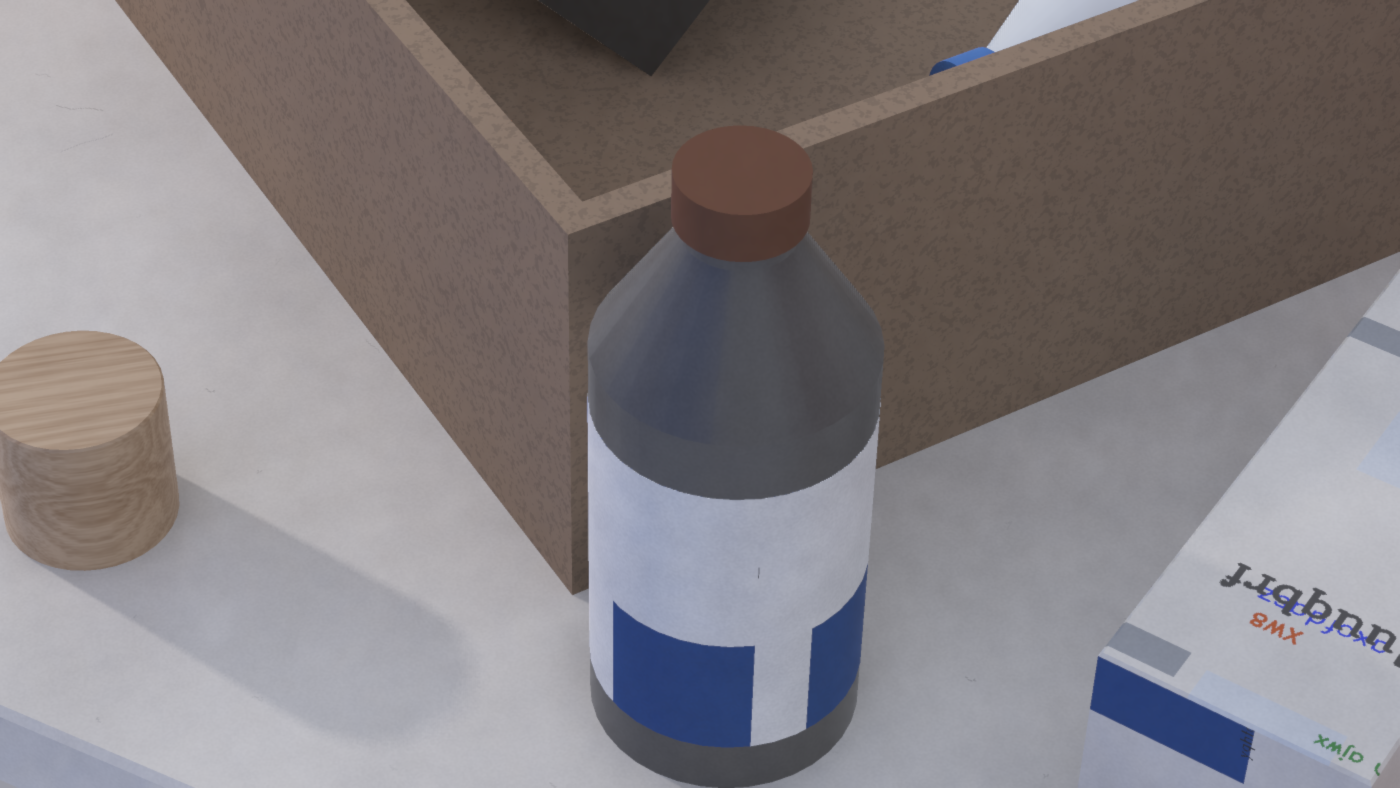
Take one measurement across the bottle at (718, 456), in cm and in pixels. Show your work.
Actual size ~ 6.4 cm
Opposite edges: (588, 456), (875, 456)
Size in the image = 875 - 588 = 287 px
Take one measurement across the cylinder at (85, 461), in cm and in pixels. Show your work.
Actual size ~ 6.1 cm
Opposite edges: (68, 331), (99, 568)
Size in the image = sqrt((99 - 68)**2 + (568 - 331)**2) = 239 px
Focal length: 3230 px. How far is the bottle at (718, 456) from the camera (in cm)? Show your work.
Depth = focal length * actual size / size in the image = 3230 * 6.4 / 287 = 72.0 cm
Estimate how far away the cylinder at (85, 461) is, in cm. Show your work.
Depth = focal length * actual size / size in the image = 3230 * 6.1 / 239 = 82.4 cm
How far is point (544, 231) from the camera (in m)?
0.748
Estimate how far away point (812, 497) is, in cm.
71.2
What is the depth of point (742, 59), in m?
0.977
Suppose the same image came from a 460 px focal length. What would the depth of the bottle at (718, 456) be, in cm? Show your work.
Depth = focal length * actual size / size in the image = 460 * 6.4 / 287 = 10.3 cm
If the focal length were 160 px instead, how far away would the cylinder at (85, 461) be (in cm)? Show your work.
Depth = focal length * actual size / size in the image = 160 * 6.1 / 239 = 4.1 cm
